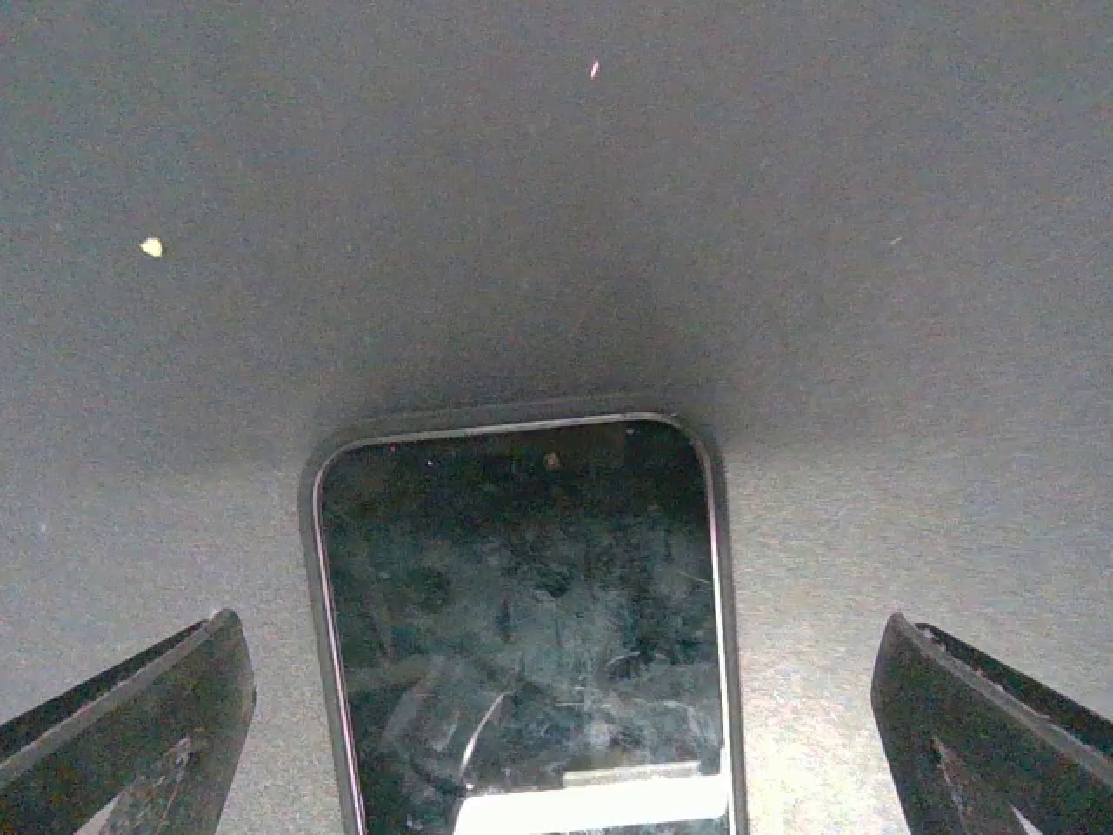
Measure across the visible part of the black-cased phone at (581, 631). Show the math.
Real size ≈ 7.7 cm
Endpoints: (330, 650), (721, 621)
Apparent size = √((721 - 330)² + (650 - 621)²) = 392 px
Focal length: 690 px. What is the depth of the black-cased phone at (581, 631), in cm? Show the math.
Depth = focal length · real size / apparent size = 690 · 7.7 / 392 = 13.6 cm
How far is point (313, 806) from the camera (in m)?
0.139
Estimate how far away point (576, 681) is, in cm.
13.3
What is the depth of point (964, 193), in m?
0.126
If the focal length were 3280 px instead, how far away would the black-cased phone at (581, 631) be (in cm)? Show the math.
Depth = focal length · real size / apparent size = 3280 · 7.7 / 392 = 64.4 cm
